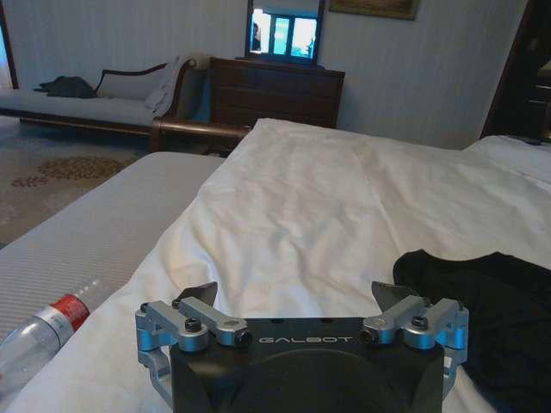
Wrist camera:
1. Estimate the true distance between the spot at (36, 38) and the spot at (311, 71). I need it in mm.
Around 2703 millimetres.
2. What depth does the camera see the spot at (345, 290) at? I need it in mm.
About 461 millimetres from the camera.
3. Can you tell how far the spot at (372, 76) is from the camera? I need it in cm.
Roughly 326.6 centimetres.
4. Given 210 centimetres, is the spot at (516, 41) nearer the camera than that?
No
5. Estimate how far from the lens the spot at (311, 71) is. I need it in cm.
Its depth is about 283.6 centimetres.
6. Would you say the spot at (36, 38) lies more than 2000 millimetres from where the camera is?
Yes
